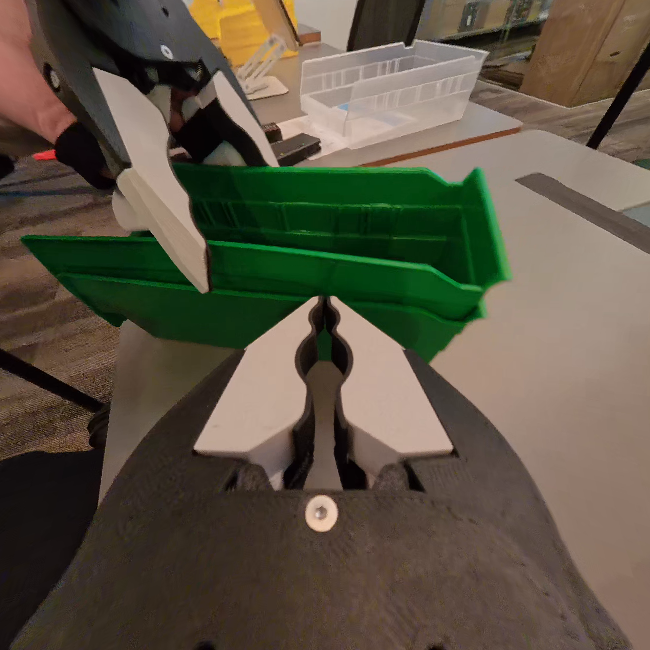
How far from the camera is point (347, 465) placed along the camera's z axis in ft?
0.643

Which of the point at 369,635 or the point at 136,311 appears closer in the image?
the point at 369,635

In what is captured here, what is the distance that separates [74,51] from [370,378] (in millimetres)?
174

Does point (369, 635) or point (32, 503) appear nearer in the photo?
point (369, 635)

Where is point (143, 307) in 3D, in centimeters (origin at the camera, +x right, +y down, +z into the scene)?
(-13.9, -1.3, 20.9)

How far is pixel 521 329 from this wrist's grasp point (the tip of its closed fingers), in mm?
214

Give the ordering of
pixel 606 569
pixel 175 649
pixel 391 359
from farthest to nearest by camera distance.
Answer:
pixel 606 569 → pixel 391 359 → pixel 175 649

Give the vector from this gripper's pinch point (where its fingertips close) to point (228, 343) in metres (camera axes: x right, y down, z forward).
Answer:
(-0.089, 0.032, 0.097)

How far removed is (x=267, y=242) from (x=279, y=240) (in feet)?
0.039

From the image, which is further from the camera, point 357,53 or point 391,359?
point 357,53

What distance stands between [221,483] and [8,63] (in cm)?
20.4

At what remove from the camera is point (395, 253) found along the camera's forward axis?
0.236 m

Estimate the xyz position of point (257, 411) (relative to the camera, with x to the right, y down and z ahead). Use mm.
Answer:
(-18, 23, 73)

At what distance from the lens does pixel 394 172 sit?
0.617 ft

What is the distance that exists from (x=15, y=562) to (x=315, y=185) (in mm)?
340

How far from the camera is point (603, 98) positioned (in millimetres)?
2370

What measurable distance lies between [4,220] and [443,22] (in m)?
5.242

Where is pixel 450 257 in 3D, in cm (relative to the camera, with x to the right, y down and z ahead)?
(9.4, -5.1, 20.5)

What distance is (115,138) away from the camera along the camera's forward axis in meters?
0.118

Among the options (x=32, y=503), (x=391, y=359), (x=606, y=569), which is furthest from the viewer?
(x=32, y=503)

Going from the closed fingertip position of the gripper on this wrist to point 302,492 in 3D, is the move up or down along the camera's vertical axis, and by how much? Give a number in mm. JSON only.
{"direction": "down", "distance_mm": 47}

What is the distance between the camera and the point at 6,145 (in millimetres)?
158

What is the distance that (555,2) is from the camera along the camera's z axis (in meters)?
2.152

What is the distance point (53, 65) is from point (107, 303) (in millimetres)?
150

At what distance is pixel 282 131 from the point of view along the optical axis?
0.603m

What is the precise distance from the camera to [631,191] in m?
0.382

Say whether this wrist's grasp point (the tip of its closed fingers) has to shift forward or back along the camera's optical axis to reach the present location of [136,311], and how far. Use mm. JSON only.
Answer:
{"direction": "forward", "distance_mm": 66}
